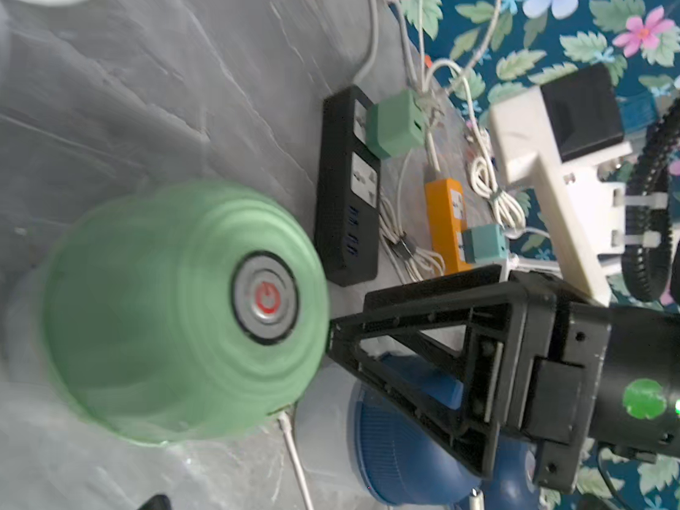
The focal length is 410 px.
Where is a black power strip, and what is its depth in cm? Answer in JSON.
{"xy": [346, 239], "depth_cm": 31.2}
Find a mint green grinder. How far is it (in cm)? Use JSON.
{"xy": [211, 308], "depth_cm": 12.1}
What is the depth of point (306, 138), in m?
0.337
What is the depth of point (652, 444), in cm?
16.1
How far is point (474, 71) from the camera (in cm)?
62.8
